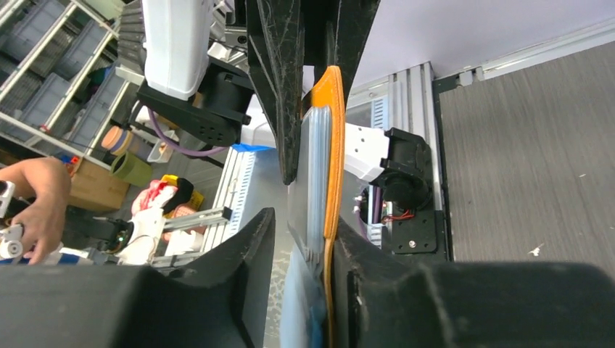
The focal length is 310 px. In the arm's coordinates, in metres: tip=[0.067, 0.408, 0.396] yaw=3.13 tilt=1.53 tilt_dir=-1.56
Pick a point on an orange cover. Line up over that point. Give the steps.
Orange cover: pixel (335, 146)
Where the gripper would land: (456, 339)
Error right in the image ≈ 0.039 m (measured in the arm's xy plane; from this camera angle, the point appears left of the landing spot)
Error up in the image ≈ -0.004 m
Image right, in the arm's axes = (cos(yaw), sin(yaw)) = (cos(3.13), sin(3.13)) = (-1.000, 0.012)
Image up, in the arm's axes = (-sin(yaw), cos(yaw)) = (-0.012, -1.000)
Move = error right * image right + error up * image up = 0.039 * (-1.000, 0.012) + (-0.004) * (-0.012, -1.000) = (-0.039, 0.004) m
New position = tip + move = (0.067, 0.408) + (-0.039, 0.004) = (0.028, 0.412) m
Length of the move = sqrt((-0.039)^2 + 0.004^2) = 0.039 m
Lined up already (within 0.02 m)? 0.039 >= 0.02, so no
